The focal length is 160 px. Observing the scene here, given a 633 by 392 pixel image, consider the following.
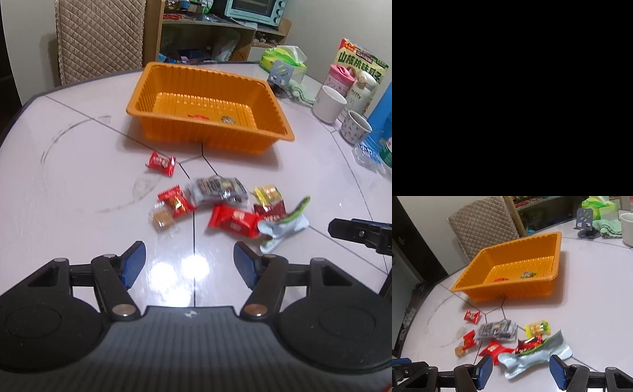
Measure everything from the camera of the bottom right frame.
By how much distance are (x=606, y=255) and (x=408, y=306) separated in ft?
9.391

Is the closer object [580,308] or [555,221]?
[580,308]

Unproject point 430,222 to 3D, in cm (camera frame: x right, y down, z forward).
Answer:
(-71.3, -64.3, 121.5)

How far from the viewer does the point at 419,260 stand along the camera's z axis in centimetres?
280.8

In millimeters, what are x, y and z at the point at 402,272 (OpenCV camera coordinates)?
(-2062, -489, 2570)

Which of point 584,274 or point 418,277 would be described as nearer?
point 584,274

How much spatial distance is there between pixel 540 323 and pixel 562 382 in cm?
21.5

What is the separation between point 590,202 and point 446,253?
1.271 metres

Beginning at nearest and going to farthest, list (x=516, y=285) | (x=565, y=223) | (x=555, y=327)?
(x=555, y=327) → (x=516, y=285) → (x=565, y=223)

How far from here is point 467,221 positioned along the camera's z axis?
110.2 centimetres

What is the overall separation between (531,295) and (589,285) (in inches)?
5.33

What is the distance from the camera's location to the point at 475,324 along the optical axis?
38.9cm

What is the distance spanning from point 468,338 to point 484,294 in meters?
0.128

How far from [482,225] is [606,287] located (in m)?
1.047

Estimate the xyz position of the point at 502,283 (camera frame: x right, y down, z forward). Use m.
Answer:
(-0.020, -0.021, 0.342)

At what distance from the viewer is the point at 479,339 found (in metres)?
0.318

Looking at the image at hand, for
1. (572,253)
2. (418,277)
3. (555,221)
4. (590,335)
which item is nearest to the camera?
(590,335)

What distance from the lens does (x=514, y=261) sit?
0.526 metres

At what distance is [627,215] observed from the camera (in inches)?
14.47

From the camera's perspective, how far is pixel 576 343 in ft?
0.835

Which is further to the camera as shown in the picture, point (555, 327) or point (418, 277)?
point (418, 277)

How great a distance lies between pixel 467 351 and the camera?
337 mm

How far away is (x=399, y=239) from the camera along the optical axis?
247.2cm
